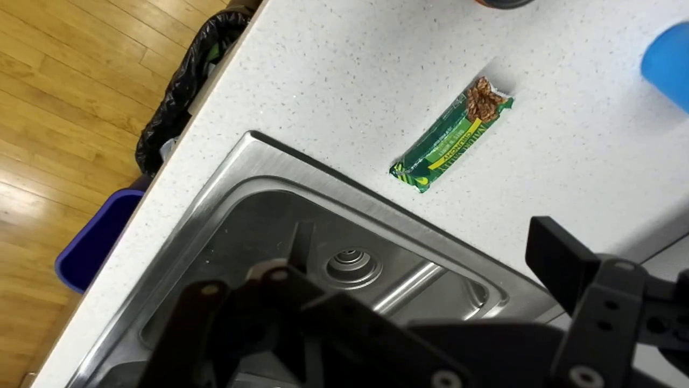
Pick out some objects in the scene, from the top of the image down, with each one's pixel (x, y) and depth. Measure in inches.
1. black trash bag: [223, 29]; 26.2 in
2. green granola bar: [453, 133]; 14.4 in
3. stainless steel sink: [398, 264]; 28.0 in
4. purple bin: [77, 266]; 38.8 in

